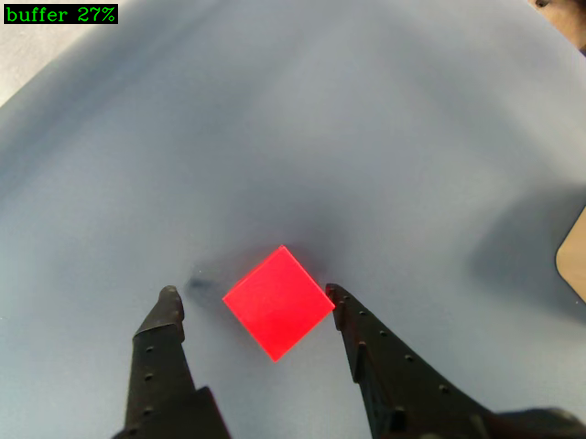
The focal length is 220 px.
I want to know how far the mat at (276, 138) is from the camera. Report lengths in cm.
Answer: 13.4 centimetres
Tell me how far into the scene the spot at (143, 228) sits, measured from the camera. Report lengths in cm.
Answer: 13.1 centimetres
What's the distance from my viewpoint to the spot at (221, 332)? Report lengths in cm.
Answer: 13.4 centimetres
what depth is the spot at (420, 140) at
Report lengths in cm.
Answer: 13.7 centimetres
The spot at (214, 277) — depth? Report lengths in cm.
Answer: 13.3 centimetres
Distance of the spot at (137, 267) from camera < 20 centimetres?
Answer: yes
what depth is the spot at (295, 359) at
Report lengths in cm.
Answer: 13.5 centimetres
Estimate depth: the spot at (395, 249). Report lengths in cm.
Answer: 13.7 centimetres
